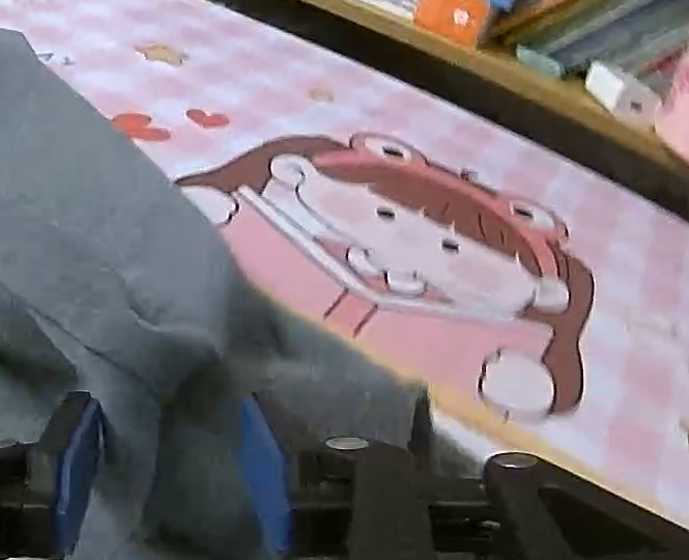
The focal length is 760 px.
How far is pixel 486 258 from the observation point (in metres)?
0.39

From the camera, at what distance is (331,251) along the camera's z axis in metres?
0.35

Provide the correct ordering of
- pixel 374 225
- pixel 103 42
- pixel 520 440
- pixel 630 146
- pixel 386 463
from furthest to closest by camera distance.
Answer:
1. pixel 630 146
2. pixel 103 42
3. pixel 374 225
4. pixel 520 440
5. pixel 386 463

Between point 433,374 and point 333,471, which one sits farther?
point 433,374

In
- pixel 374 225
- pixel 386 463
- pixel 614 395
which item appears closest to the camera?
pixel 386 463

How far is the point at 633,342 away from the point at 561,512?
30.3 centimetres

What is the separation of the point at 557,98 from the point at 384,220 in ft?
0.84

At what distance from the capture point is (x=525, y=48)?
615 millimetres

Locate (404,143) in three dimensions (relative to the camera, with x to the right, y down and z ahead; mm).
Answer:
(39, -84, 482)

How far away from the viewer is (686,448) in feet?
1.00

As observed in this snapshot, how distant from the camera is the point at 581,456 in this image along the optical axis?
0.28 meters

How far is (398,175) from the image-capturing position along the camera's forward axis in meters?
0.44

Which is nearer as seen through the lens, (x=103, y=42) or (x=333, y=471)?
(x=333, y=471)

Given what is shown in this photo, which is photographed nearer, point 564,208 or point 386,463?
point 386,463

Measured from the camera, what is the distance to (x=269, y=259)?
0.33 metres

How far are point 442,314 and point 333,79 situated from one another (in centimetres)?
27.1

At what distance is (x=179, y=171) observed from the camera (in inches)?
14.40

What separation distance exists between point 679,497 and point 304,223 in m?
0.21

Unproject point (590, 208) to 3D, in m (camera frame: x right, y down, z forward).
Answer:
(0.163, -0.043, 0.490)

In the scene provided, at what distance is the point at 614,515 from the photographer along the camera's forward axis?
3.25 inches

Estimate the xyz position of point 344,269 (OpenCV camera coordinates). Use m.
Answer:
(0.000, -0.005, 0.338)

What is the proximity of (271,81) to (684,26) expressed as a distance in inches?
13.38

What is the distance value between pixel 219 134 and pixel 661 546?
1.215 ft
